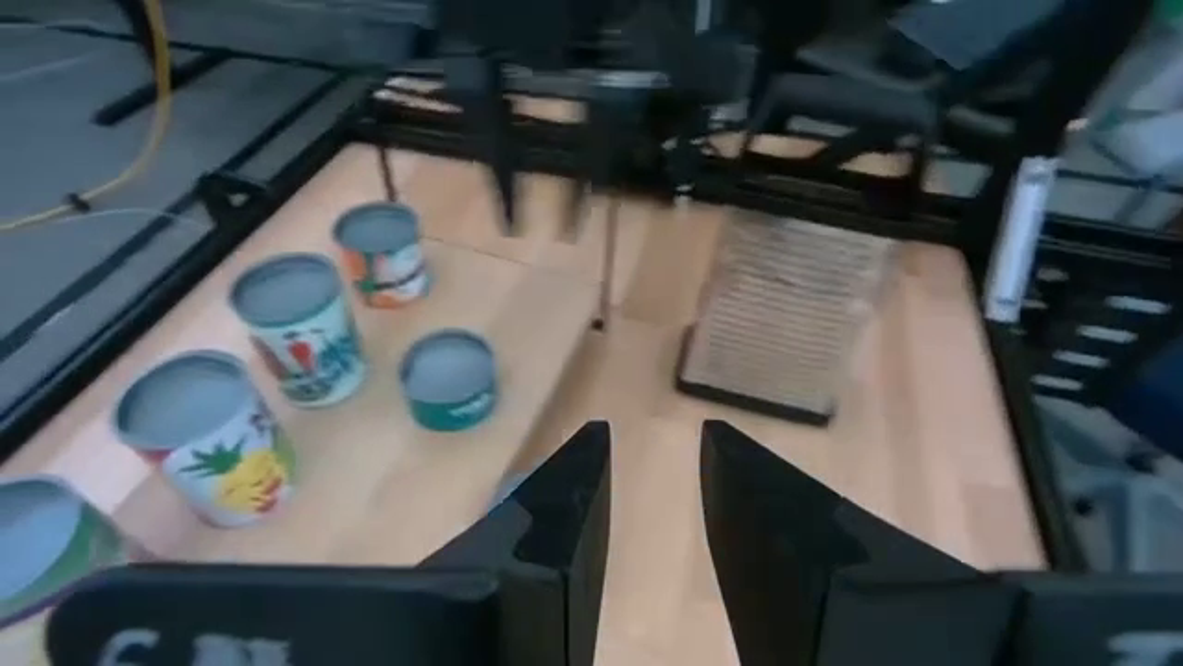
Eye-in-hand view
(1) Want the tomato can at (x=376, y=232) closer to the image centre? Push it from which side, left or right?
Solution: Left
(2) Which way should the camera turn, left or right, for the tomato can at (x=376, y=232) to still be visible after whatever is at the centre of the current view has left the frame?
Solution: Left
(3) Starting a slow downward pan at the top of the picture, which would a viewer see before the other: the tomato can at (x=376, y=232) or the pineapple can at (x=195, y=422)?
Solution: The tomato can
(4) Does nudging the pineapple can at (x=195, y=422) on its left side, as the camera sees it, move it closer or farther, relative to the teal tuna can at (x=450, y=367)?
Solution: Closer
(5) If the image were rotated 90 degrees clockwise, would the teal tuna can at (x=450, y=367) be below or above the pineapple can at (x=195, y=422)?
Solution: Below
